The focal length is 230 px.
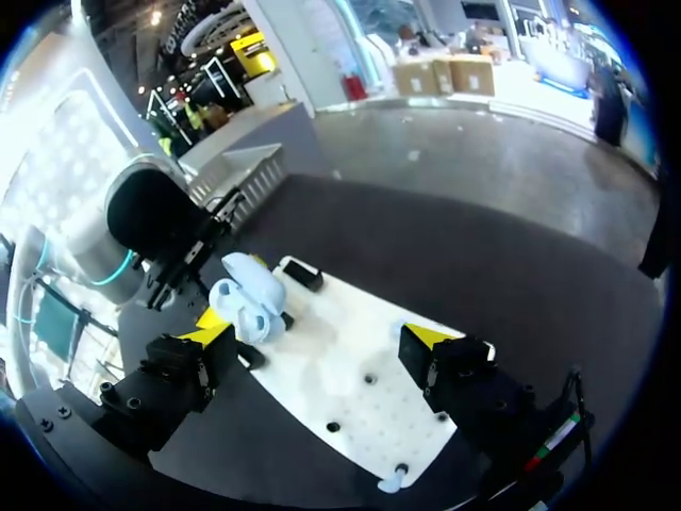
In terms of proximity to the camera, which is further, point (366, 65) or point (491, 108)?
point (366, 65)

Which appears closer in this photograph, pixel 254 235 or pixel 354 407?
pixel 354 407

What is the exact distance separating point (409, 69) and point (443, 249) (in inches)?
118.01

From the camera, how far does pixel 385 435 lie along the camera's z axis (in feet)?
0.47

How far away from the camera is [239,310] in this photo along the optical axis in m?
0.12

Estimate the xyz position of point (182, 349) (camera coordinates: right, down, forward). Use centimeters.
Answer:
(-5.1, 3.6, 6.1)

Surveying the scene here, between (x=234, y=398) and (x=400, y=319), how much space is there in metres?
0.23

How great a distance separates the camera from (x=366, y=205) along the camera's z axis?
1.137 feet

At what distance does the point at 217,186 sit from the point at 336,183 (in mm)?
459

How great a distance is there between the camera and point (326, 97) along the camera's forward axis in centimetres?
293.0

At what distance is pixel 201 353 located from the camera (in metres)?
0.07

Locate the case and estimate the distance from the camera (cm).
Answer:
(246, 303), 12.4 cm

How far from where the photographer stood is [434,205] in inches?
11.53

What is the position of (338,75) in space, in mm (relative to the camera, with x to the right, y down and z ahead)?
(173, -2541, 2588)

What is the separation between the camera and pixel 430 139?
1.69m

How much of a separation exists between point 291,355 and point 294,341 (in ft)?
0.06

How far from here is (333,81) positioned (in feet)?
8.80

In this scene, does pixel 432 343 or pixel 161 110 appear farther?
pixel 161 110
